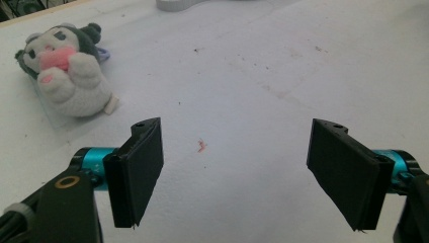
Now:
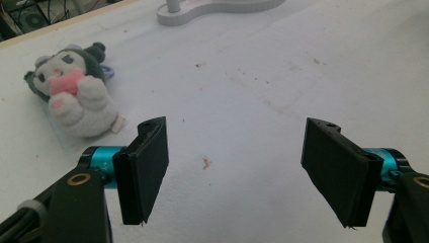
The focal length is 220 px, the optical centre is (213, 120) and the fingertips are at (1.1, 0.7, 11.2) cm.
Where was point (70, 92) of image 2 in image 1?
[61, 67]
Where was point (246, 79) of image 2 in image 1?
[245, 64]
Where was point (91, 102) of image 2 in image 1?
[83, 79]
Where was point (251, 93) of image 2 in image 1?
[250, 78]
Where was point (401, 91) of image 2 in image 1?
[404, 79]
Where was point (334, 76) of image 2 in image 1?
[336, 63]
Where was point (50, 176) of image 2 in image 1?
[39, 155]
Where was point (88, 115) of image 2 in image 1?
[80, 93]
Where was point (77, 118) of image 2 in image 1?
[68, 95]
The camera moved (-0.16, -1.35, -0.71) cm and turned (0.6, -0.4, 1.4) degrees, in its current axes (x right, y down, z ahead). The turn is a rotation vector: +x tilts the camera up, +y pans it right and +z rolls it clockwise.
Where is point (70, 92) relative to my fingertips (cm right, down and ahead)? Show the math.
Match in image 1: (61, 67)
Lens distortion: small
Without the rotation = (61, 67) rotated by (-0.6, 0.4, -1.4) degrees = (62, 73)
Shift in y = 73 - 92 = -19 px
Pixels from centre = 73 - 120 = -47 px
Depth = (focal length · move down - pixels from centre · move ahead) / shift = (220 · (-1.35) - (-47) · (-0.71)) / (-19) = (-297 - 33.37) / (-19) = -330.37 / (-19) = 17.4 cm
Right of the camera = (x - centre x) · depth / focal length = (70 - 213) · 17.4 / 220 = -11.3 cm
Down from the camera = (y - centre y) · depth / focal length = (92 - 120) · 17.4 / 220 = -2.2 cm
Offset = (right, down, depth) - fingertips = (-11.3, -2.2, 17.4) - (1.1, 0.7, 11.2) = (-12.4, -2.9, 6.2) cm
Between the fingers? no
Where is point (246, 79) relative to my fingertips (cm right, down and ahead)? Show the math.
Match in image 1: (245, 64)
Lens distortion: small
Without the rotation = (245, 64) rotated by (-0.6, 0.4, -1.4) degrees = (245, 66)
Shift in y = 66 - 79 = -13 px
Pixels from centre = 66 - 120 = -54 px
Depth = (focal length · move down - pixels from centre · move ahead) / shift = (220 · (-1.35) - (-54) · (-0.71)) / (-13) = (-297 - 38.34) / (-13) = -335.34 / (-13) = 25.8 cm
Right of the camera = (x - centre x) · depth / focal length = (246 - 213) · 25.8 / 220 = 3.9 cm
Down from the camera = (y - centre y) · depth / focal length = (79 - 120) · 25.8 / 220 = -4.8 cm
Offset = (right, down, depth) - fingertips = (3.9, -4.8, 25.8) - (1.1, 0.7, 11.2) = (2.8, -5.5, 14.6) cm
Between the fingers? no
